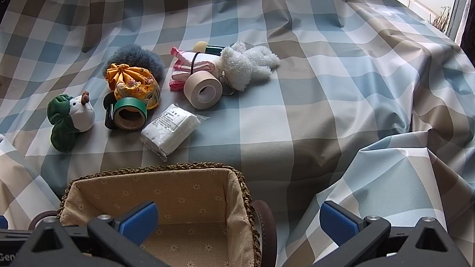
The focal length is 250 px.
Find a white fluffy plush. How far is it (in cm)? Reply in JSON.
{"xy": [242, 65], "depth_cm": 34.7}
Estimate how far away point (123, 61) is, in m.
0.356
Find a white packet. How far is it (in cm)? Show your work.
Pixel: (175, 124)
Edge pixels: (150, 149), (187, 111)
Size in the image = √((187 - 150)² + (149 - 111)²) = 53 px
True size ≈ 6.4 cm
Depth = focal length · true size / size in the image = 250 · 6.4 / 53 = 30.2 cm
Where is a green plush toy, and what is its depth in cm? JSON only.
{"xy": [72, 116], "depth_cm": 29.8}
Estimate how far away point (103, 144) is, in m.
0.320
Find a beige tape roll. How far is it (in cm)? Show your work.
Pixel: (203, 90)
Edge pixels: (189, 100), (217, 79)
Size in the image = √((217 - 189)² + (100 - 79)²) = 35 px
True size ≈ 4.7 cm
Depth = focal length · true size / size in the image = 250 · 4.7 / 35 = 33.6 cm
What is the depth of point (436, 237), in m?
0.070
